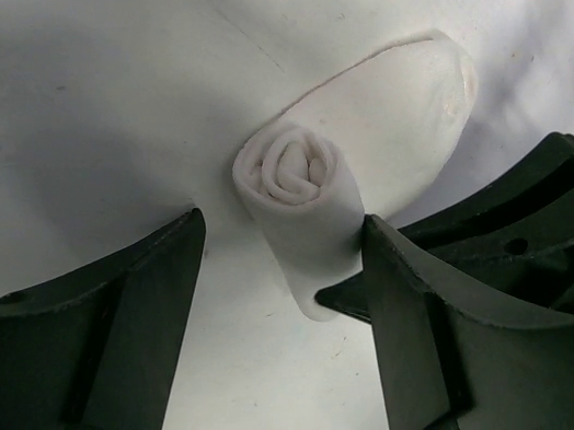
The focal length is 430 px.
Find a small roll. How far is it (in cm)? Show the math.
Location: (293, 177)
Endpoints: (267, 239), (358, 191)
Span in the image = sqrt((358 - 267)**2 + (239 - 191)**2) = 103 px
True span ~ 3.6 cm
Distance = focal length * true span / span in the image = 430 * 3.6 / 103 = 15.0 cm
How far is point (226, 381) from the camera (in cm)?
21.0
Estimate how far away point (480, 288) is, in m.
0.09
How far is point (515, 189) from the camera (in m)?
0.18
